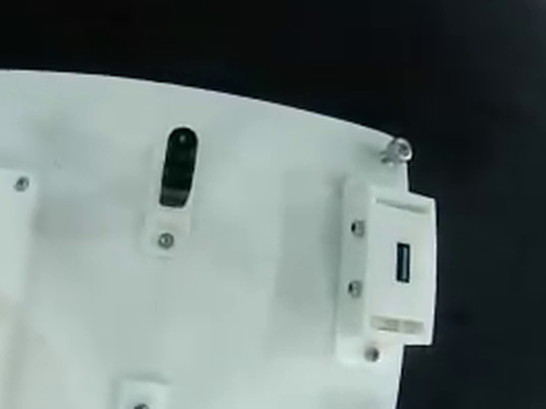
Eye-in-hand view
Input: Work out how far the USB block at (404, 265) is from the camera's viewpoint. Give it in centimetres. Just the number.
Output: 13.7
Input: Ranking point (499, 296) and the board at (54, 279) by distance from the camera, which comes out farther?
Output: point (499, 296)
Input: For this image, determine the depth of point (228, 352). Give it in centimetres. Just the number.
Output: 13.3
